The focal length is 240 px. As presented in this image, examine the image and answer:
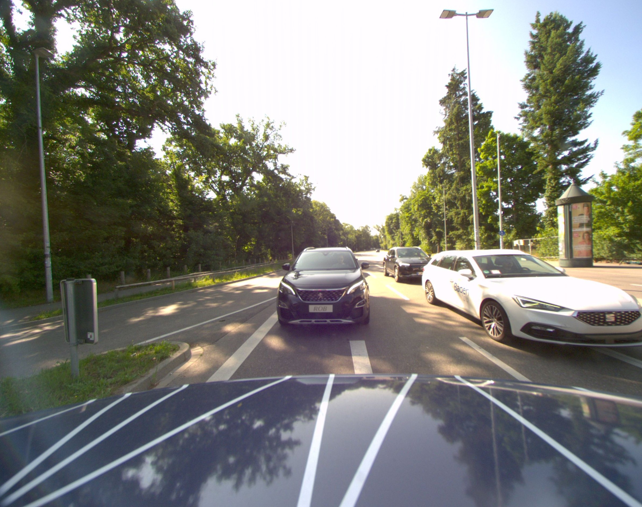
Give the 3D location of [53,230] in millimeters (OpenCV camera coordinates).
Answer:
(-12961, -1107, 12525)

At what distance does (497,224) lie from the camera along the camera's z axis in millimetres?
31314

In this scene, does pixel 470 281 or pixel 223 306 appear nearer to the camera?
pixel 470 281

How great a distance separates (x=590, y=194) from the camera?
15557mm

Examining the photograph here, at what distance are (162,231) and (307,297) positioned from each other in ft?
67.3

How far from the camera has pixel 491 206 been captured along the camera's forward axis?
99.3 ft

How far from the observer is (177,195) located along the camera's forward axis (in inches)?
992

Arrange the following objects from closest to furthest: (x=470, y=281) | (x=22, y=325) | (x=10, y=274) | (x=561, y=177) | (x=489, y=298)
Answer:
(x=489, y=298) < (x=470, y=281) < (x=22, y=325) < (x=10, y=274) < (x=561, y=177)

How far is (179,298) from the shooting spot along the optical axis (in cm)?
1059

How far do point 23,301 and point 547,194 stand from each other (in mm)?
39405

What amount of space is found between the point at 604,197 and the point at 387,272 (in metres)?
15.6

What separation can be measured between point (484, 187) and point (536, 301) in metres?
34.6

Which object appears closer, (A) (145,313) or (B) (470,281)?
(B) (470,281)

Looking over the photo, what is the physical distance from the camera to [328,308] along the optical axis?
428 centimetres

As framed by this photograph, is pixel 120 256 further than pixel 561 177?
No

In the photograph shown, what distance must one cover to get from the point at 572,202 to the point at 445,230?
29717 millimetres

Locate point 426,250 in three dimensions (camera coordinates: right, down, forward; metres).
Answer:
(22.27, -0.73, 50.23)

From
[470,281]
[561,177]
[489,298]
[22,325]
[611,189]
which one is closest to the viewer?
[489,298]

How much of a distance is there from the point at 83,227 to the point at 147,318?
9815 mm

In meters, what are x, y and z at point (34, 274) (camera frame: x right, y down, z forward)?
(-12.20, 0.88, 11.02)

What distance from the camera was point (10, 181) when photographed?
515 inches

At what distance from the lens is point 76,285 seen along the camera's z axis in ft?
44.1

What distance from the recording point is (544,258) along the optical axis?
2149cm
